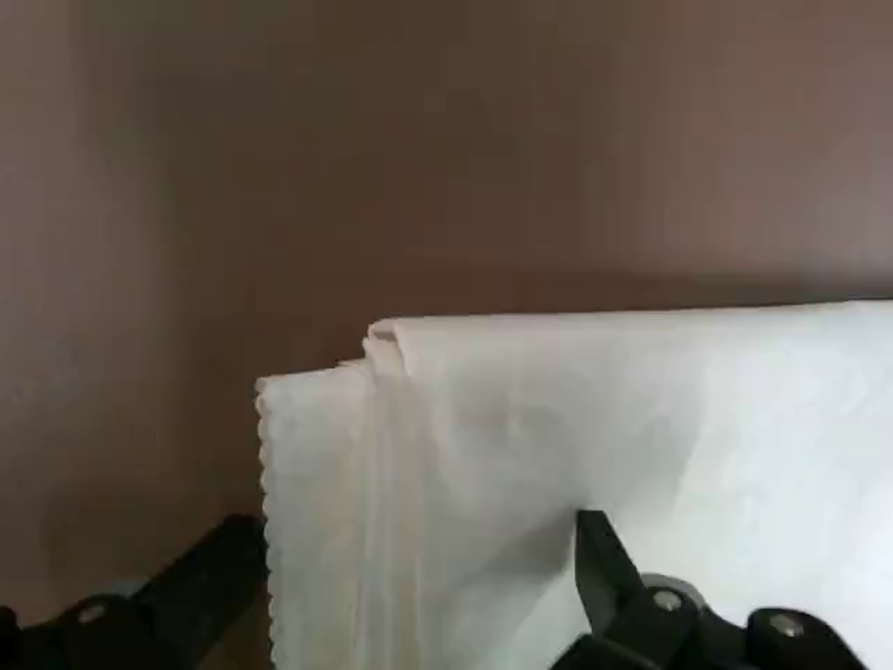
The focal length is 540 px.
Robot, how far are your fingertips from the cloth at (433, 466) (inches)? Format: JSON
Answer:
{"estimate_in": 1.1}
